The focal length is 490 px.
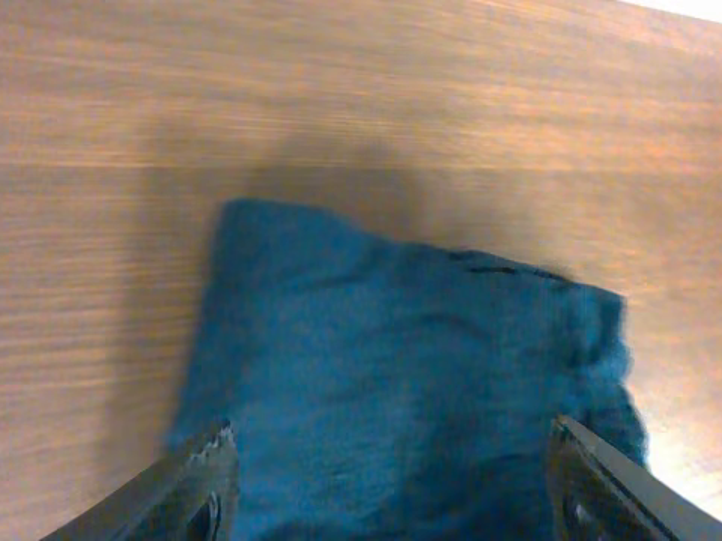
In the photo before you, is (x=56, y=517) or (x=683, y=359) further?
(x=683, y=359)

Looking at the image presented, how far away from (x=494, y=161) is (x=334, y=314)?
0.156m

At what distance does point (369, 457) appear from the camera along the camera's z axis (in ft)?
0.833

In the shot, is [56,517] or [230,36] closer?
[56,517]

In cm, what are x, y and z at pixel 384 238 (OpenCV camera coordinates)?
(1.4, -1.9, 28.7)

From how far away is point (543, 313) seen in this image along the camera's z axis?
302mm

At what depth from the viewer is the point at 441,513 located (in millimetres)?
262

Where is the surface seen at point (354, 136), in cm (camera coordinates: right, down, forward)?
(-0.3, -8.0, 29.1)

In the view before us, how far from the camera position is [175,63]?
0.262 m

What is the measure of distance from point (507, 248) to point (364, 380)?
0.133m

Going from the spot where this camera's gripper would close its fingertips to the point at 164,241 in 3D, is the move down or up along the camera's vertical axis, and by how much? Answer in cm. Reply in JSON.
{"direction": "up", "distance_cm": 4.9}

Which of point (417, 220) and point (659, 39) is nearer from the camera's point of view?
point (417, 220)

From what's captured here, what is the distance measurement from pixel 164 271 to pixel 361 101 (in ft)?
0.489

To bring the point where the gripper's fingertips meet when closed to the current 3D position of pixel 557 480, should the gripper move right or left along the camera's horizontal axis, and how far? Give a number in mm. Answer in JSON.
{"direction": "right", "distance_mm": 31}

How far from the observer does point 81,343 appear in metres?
0.233

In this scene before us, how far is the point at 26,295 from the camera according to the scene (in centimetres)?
22.8

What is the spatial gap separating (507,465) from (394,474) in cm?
7.0

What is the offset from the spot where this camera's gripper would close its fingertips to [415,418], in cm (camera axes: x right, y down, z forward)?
(2.5, 4.7, 17.1)

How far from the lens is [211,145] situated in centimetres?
26.3

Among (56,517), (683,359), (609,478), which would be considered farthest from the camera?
(683,359)

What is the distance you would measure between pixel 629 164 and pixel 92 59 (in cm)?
36.2

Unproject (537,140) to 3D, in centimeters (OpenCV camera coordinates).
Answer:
(12.6, -9.2, 33.8)

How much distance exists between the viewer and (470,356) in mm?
284

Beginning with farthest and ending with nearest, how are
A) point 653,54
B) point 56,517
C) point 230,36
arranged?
point 653,54 > point 230,36 > point 56,517

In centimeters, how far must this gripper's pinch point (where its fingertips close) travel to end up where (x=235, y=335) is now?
16.3

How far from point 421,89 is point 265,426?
0.221m

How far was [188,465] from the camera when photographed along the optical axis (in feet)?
0.249
